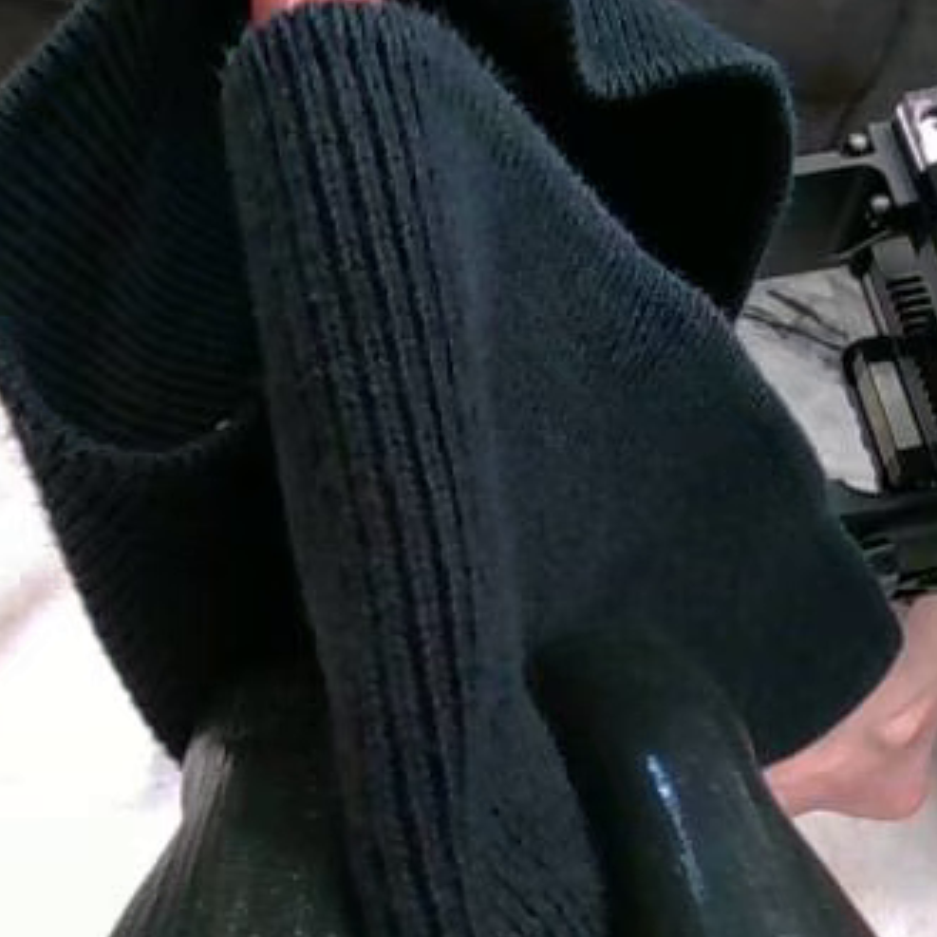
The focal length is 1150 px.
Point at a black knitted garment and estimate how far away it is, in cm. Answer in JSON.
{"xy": [351, 294], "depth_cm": 6.1}
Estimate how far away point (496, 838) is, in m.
0.060
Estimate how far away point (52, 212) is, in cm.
7.9
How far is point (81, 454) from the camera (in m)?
0.076
